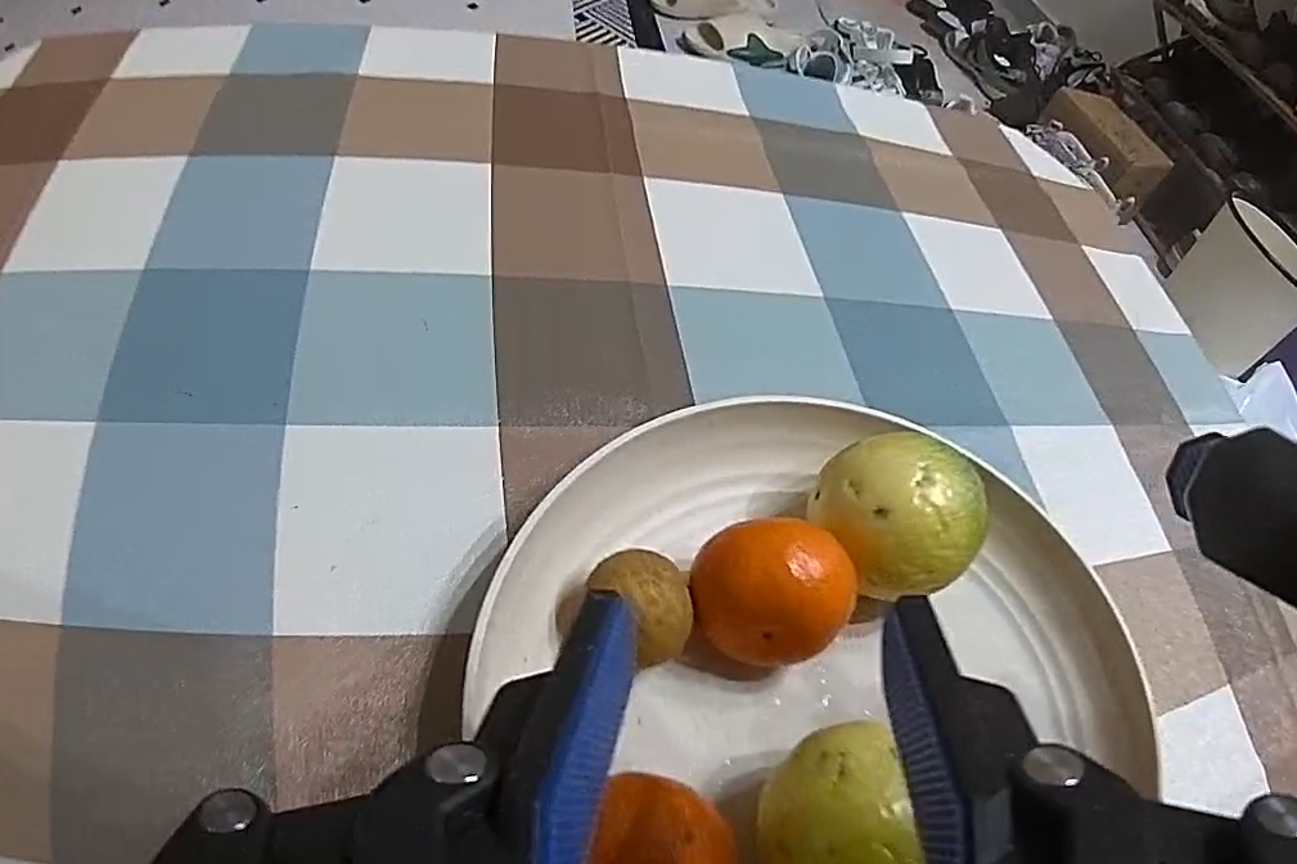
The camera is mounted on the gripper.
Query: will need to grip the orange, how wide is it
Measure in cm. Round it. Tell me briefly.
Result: The orange: about 4 cm.
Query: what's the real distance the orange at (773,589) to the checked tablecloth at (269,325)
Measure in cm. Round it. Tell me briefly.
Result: Roughly 18 cm.
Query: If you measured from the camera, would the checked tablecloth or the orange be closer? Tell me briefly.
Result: Should be the orange.
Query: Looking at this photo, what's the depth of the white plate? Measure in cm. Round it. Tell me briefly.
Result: 24 cm.
